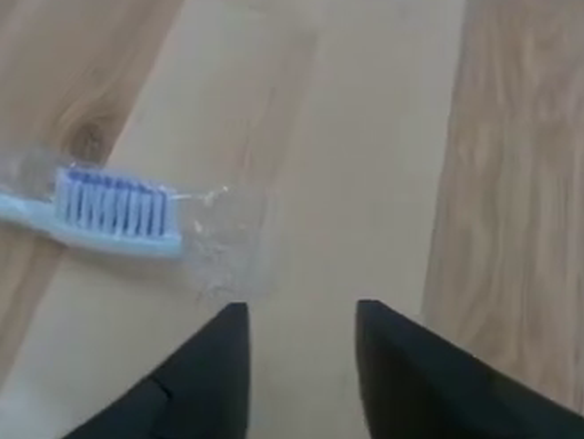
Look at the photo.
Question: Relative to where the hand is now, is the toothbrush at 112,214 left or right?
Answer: left

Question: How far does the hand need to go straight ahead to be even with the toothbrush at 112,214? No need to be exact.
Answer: 3 cm ahead.

